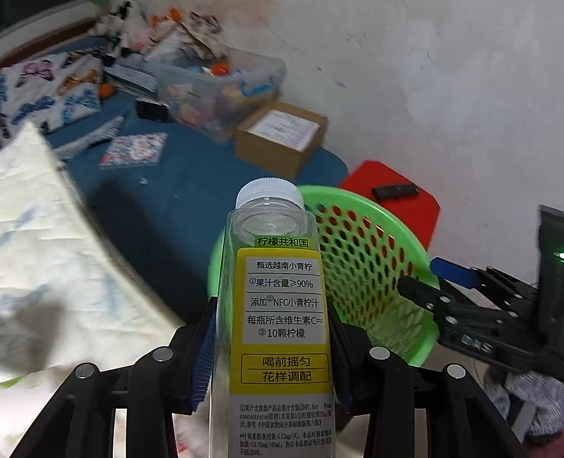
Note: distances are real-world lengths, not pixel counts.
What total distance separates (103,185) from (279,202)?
0.751 metres

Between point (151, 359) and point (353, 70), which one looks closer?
point (151, 359)

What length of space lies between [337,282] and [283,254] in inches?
15.16

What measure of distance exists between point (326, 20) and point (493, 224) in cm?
82.1

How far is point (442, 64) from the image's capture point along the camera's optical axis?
0.526m

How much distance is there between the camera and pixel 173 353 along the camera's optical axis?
7.5cm

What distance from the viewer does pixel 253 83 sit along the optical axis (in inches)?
28.89

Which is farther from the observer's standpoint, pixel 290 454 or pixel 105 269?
pixel 105 269

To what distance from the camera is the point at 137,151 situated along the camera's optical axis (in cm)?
76.0

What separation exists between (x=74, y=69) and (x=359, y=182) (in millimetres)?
1391

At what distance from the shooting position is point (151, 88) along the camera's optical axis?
35.49 inches

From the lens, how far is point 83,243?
21.7 cm

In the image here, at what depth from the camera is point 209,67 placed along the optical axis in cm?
89.7

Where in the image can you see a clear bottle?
(282, 332)

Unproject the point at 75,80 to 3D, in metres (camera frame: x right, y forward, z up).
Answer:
(-0.991, 0.869, 0.740)

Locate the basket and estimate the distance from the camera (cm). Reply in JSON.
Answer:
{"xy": [374, 271], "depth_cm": 39.8}

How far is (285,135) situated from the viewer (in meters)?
0.815

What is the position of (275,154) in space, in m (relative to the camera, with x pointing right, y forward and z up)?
(-0.018, 0.732, 0.209)

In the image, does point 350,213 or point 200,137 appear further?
point 200,137
